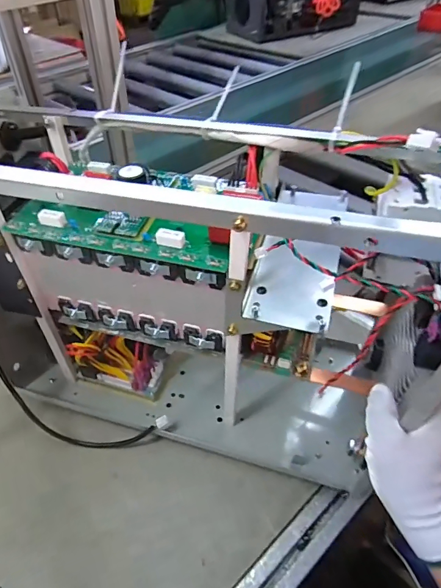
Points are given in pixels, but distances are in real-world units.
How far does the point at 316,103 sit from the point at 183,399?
1593 mm

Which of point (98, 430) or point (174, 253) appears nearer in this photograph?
point (174, 253)

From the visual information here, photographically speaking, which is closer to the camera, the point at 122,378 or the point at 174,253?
the point at 174,253

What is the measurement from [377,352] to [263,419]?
16.1 centimetres

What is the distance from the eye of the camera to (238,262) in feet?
0.96

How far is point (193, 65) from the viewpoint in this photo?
5.836ft

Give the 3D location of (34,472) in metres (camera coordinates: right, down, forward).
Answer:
(-0.226, 0.218, 0.441)

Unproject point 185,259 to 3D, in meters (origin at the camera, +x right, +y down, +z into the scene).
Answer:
(-0.029, -0.024, 0.307)

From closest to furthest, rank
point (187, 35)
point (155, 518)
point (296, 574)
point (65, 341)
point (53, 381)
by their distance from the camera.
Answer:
point (296, 574) < point (155, 518) < point (65, 341) < point (53, 381) < point (187, 35)

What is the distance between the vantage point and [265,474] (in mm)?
439

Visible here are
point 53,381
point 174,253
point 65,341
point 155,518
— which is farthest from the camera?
point 53,381

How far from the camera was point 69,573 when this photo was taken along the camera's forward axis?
363 mm

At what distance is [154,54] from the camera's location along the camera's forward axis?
187.0cm

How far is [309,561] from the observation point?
1.228 feet

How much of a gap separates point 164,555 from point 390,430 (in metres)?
0.26

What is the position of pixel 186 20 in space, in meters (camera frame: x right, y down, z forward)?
(-0.177, -1.290, 2.041)

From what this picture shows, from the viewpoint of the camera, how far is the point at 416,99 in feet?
4.42

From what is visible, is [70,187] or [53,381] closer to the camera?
[70,187]

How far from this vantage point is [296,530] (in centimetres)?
39.5

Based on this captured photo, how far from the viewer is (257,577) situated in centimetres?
36.3

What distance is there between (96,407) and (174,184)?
0.952 feet

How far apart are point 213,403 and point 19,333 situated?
0.28 meters

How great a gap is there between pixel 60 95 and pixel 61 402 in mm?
1464
